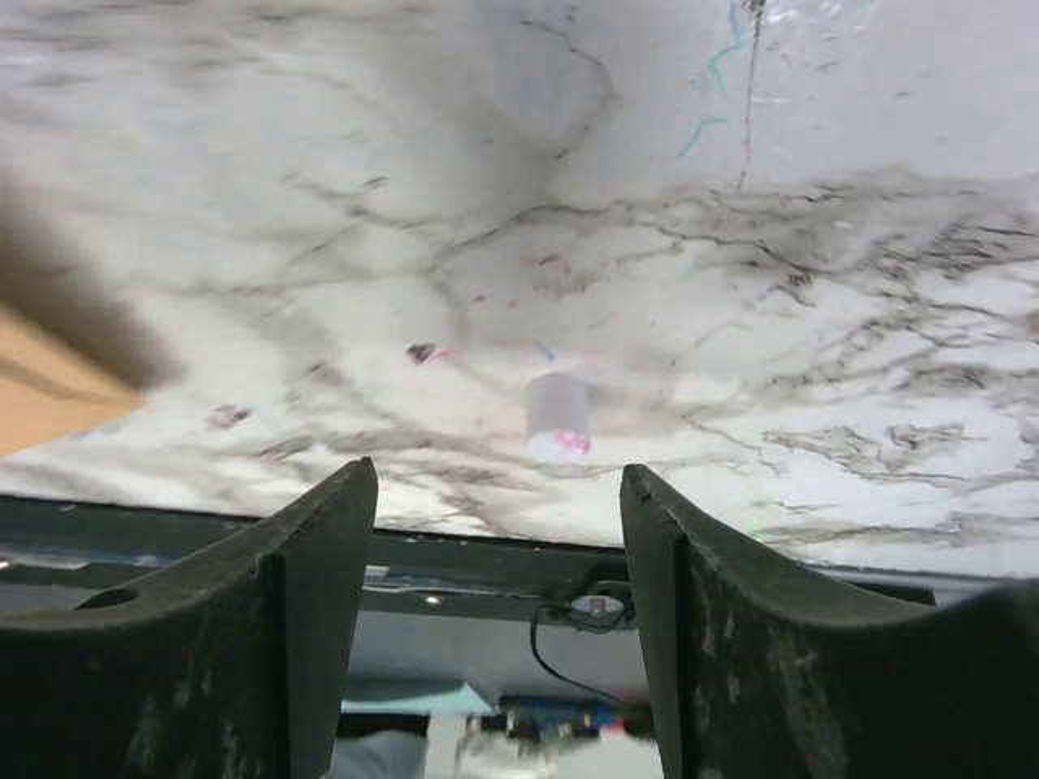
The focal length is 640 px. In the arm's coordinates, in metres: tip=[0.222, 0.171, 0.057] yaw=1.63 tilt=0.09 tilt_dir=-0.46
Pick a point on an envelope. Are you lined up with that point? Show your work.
Envelope: pixel (56, 393)
Spot straight below the gripper: (510, 324)
Gap right in the picture ≈ -0.149 m
Gap up in the picture ≈ -0.030 m
Picture right, in the arm's axes = (cos(yaw), sin(yaw)) = (cos(1.63), sin(1.63)) = (-0.059, 0.998)
Picture up, in the arm's axes = (-sin(yaw), cos(yaw)) = (-0.998, -0.059)
Move = gap right × picture right + gap up × picture up = -0.149 × (-0.059, 0.998) + (-0.030) × (-0.998, -0.059) = (0.039, -0.147) m
Target = tip + move = (0.222, 0.171) + (0.039, -0.147) = (0.261, 0.024) m
Distance to move = √(0.039² + (-0.147)²) = 0.152 m
Lined up (within 0.02 m)? 0.152 ≥ 0.02, so no
